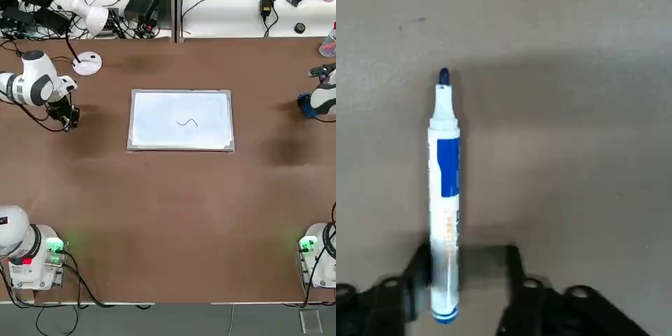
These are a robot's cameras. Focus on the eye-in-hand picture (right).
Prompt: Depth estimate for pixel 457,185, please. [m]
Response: 0.130 m

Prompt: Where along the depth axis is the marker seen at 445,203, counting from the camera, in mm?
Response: 128 mm

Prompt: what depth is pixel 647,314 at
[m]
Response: 0.175 m

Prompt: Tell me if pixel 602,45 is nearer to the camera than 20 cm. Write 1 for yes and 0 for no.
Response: 1

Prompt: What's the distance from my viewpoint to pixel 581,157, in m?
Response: 0.142 m

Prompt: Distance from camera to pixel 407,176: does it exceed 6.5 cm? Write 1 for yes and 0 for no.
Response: 1

